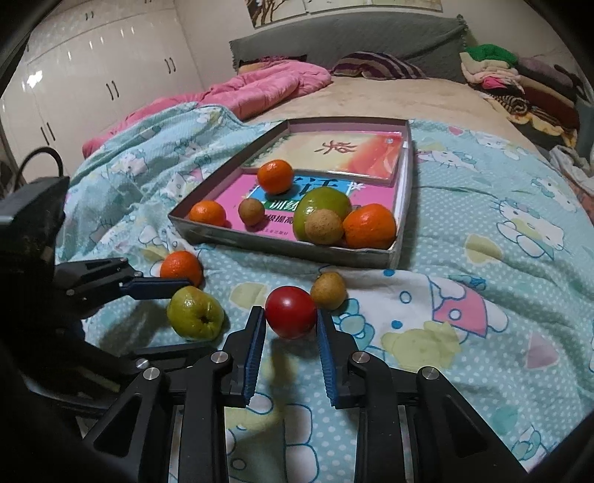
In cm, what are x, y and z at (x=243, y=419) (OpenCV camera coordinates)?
(-2.9, 9.8, 10.9)

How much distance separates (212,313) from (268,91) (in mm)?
795

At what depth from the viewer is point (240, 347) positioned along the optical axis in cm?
8.6

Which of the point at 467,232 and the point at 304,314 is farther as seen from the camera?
the point at 467,232

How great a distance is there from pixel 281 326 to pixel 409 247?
11.6 cm

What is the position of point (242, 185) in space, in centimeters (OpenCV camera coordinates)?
(-6.7, -9.2, 28.9)

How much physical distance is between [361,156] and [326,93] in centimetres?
70.7

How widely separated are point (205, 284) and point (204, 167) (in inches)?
9.99

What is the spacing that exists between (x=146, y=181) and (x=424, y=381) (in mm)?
502

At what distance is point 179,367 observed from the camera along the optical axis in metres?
0.107

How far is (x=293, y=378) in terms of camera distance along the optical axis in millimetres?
120

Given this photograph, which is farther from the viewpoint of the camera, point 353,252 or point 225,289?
point 225,289

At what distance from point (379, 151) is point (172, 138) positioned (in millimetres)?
442

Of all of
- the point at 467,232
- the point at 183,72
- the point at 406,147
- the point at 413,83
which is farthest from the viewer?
the point at 183,72

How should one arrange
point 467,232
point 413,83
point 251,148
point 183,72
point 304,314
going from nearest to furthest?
point 304,314 → point 467,232 → point 251,148 → point 413,83 → point 183,72

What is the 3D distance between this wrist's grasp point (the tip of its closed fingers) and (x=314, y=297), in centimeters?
1.8

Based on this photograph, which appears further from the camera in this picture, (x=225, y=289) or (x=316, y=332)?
(x=225, y=289)

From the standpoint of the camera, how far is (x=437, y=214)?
0.174 metres

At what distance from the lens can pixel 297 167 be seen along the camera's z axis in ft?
0.888

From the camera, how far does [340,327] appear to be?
0.131m

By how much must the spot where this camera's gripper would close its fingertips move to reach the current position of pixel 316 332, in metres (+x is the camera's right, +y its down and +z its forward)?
(0.013, 0.010, 0.003)

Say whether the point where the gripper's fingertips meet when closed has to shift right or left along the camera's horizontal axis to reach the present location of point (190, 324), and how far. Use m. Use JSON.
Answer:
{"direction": "left", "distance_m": 0.069}

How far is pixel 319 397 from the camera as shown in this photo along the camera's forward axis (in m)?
0.110

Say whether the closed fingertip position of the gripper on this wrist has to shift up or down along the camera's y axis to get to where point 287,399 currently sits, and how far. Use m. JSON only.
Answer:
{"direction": "down", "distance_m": 0.047}

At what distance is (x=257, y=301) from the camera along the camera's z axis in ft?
0.519

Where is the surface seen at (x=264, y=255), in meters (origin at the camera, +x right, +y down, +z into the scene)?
(-0.021, 0.001, 0.171)

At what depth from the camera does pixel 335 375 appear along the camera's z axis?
0.074 metres
